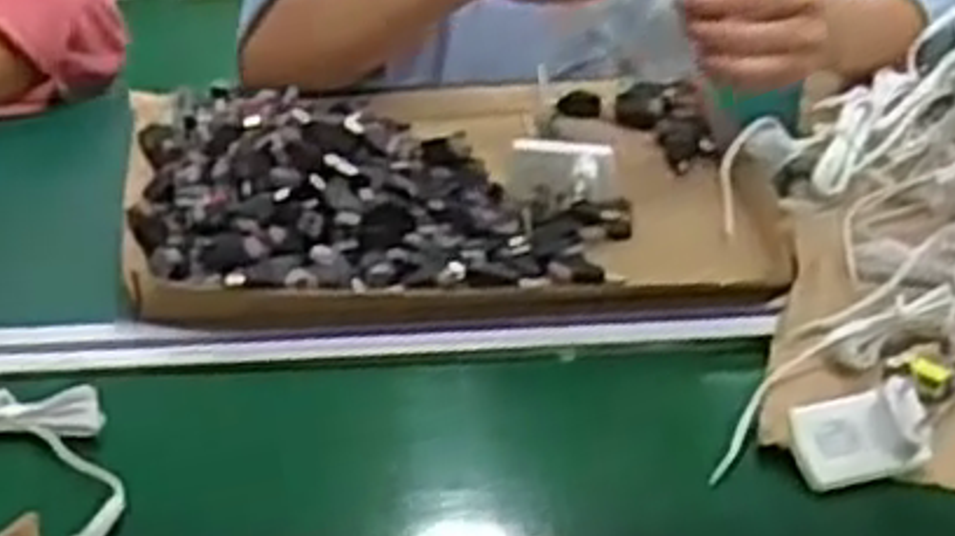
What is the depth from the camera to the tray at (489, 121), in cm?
87.6
